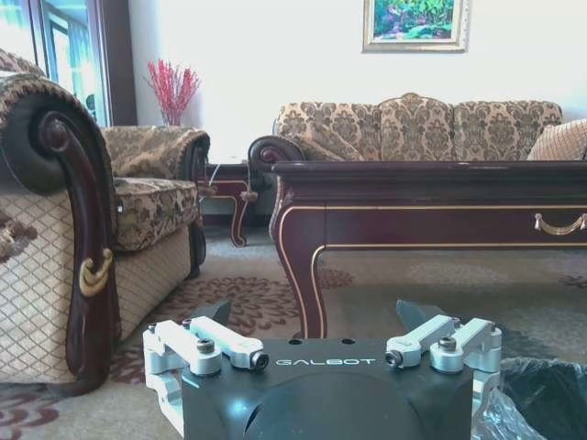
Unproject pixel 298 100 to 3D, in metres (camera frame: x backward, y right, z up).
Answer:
(-2.851, 0.026, 0.987)

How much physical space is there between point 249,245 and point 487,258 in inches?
53.42

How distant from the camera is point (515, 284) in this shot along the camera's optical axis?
1.499 metres

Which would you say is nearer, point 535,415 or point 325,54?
point 535,415

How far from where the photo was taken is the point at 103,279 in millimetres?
809

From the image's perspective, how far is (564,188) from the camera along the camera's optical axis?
0.827 m

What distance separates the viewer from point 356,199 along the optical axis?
0.840 meters

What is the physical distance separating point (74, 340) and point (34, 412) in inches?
6.68

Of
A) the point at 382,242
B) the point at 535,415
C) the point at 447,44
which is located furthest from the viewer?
the point at 447,44

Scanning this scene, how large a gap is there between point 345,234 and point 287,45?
94.23 inches

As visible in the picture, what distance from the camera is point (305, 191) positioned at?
0.838 meters

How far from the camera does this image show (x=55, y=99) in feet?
2.137

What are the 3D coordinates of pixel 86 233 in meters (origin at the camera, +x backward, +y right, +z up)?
(-0.775, -0.450, -0.017)

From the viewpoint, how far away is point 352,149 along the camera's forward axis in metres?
2.181

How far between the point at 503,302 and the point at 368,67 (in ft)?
6.964

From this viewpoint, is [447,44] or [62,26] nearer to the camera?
[62,26]

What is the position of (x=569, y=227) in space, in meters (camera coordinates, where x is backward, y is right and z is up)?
(-0.851, 0.650, -0.006)

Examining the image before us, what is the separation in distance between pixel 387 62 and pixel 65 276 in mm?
2737

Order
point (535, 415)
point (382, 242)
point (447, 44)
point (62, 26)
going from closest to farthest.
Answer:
point (535, 415)
point (382, 242)
point (62, 26)
point (447, 44)

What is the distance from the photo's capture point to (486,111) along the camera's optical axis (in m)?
2.545

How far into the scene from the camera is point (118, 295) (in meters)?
0.926

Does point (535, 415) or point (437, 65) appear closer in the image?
point (535, 415)

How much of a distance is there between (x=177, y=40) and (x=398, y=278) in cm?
246.3
